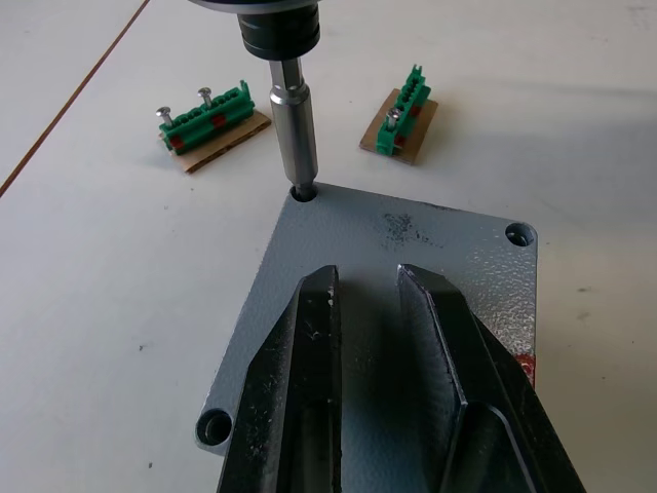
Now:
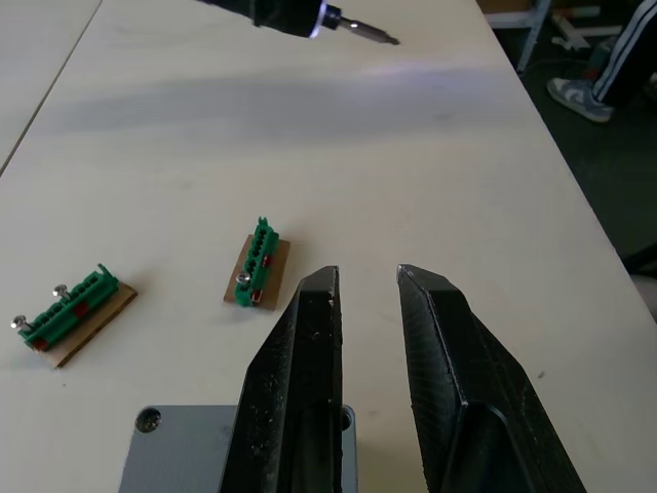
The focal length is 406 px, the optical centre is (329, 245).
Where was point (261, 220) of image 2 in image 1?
[415, 69]
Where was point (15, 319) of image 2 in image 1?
[160, 109]
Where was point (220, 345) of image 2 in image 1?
[350, 186]
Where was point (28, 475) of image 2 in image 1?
[153, 256]
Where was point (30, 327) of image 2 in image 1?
[171, 122]
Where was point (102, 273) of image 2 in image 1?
[242, 90]
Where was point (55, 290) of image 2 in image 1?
[200, 91]
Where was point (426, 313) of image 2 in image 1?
on the gripper
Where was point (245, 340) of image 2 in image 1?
[378, 187]
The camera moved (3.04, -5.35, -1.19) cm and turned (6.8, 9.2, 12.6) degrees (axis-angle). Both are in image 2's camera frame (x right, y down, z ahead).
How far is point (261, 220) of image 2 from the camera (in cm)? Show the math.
Match in image 1: (415, 69)
Lens distortion: small
Corrected for the turn = (415, 69) rotated by (-6.8, -9.2, -12.6) degrees = (314, 119)
Shift in y = 119 - 220 = -101 px
Pixels from centre = 119 - 245 = -126 px
Depth = (focal length × move down - pixels from centre × move ahead) / shift = (406 × (-5.35) - (-126) × (-1.19)) / (-101) = (-2172.1 - 149.94) / (-101) = -2322.04 / (-101) = 23.0 cm
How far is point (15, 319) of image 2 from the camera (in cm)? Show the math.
Match in image 1: (160, 109)
Lens distortion: small
Corrected for the turn = (160, 109) rotated by (-6.8, -9.2, -12.6) degrees = (61, 200)
Shift in y = 200 - 319 = -119 px
Pixels from centre = 200 - 245 = -45 px
Depth = (focal length × move down - pixels from centre × move ahead) / shift = (406 × (-5.35) - (-45) × (-1.19)) / (-119) = (-2172.1 - 53.55) / (-119) = -2225.65 / (-119) = 18.7 cm
